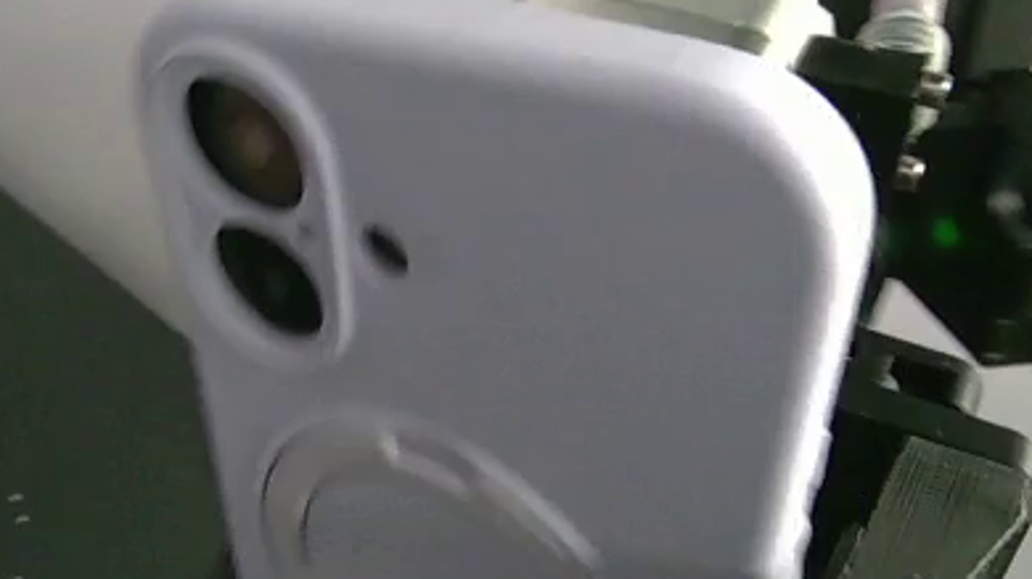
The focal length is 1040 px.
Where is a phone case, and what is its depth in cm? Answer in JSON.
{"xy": [519, 487], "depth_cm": 10.8}
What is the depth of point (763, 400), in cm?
8.8
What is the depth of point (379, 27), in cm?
9.0
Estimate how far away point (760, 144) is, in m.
0.077
